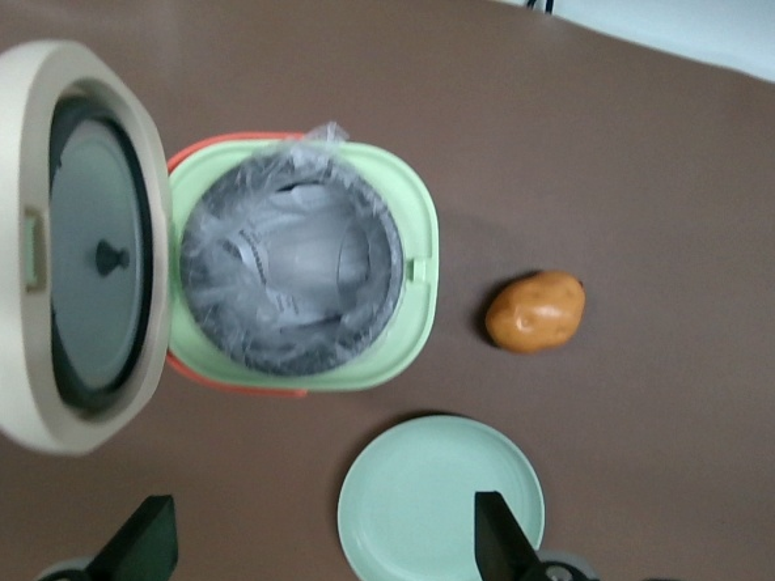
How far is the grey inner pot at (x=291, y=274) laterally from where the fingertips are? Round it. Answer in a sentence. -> I need to move sideways to line up with the grey inner pot at (x=291, y=274), and the move is 4 cm left.
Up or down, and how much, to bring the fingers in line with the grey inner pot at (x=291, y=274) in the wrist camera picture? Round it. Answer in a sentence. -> In the gripper frame, the grey inner pot at (x=291, y=274)'s up/down displacement from the approach line is 6 cm up.
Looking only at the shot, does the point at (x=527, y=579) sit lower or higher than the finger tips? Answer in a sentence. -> The point at (x=527, y=579) is lower in the shot.
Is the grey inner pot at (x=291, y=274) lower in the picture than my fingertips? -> No.
